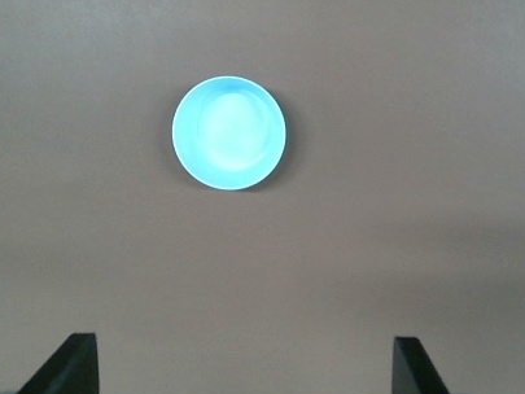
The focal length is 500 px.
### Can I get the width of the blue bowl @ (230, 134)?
12.5 cm

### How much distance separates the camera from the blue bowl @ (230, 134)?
57.1 cm

